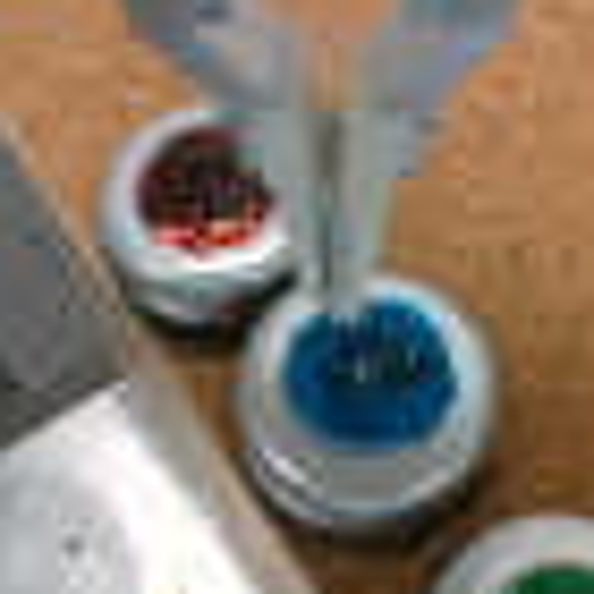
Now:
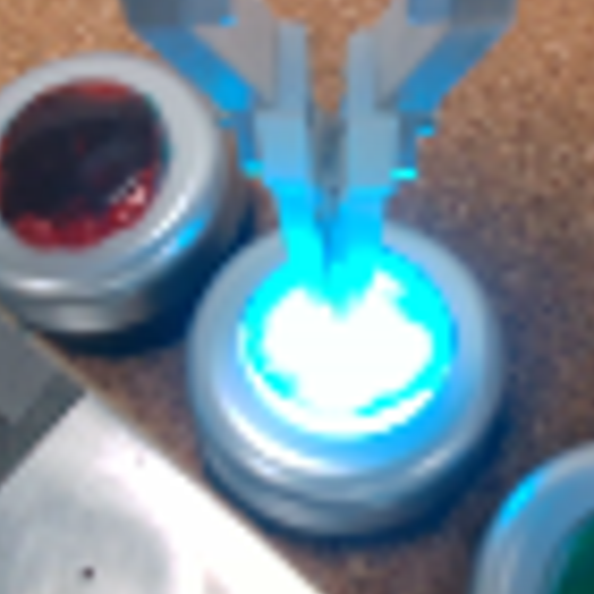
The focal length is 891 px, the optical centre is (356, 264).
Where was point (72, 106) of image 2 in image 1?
[215, 141]
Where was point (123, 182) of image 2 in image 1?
[239, 209]
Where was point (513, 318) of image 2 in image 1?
[518, 401]
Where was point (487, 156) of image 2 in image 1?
[531, 265]
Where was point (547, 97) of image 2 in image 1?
[592, 229]
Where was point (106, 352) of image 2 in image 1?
[183, 340]
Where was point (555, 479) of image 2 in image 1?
[517, 529]
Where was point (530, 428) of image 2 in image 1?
[508, 493]
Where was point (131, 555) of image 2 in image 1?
[114, 542]
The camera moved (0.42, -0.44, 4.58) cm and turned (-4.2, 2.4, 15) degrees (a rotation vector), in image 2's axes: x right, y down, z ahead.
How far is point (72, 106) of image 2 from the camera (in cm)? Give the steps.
In image 1: (215, 141)
Lens distortion: small
Corrected for the turn = (215, 141) rotated by (4.2, -2.4, -15) degrees = (139, 120)
Shift in x = 139 − 72 = 67 px
Pixels from centre = 139 − 356 = -217 px
Depth = (focal length × move right − pixels from centre × move ahead) ÷ shift = (891 × 0.42 − (-217) × 4.58) ÷ 67 = (374.22 − (-993.86)) ÷ 67 = 1368.08 ÷ 67 = 20.4 cm
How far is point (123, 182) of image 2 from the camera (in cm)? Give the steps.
In image 1: (239, 209)
Lens distortion: small
Corrected for the turn = (239, 209) rotated by (4.2, -2.4, -15) degrees = (181, 181)
Shift in x = 181 − 123 = 58 px
Pixels from centre = 181 − 356 = -175 px
Depth = (focal length × move right − pixels from centre × move ahead) ÷ shift = (891 × 0.42 − (-175) × 4.58) ÷ 58 = (374.22 − (-801.5)) ÷ 58 = 1175.72 ÷ 58 = 20.3 cm
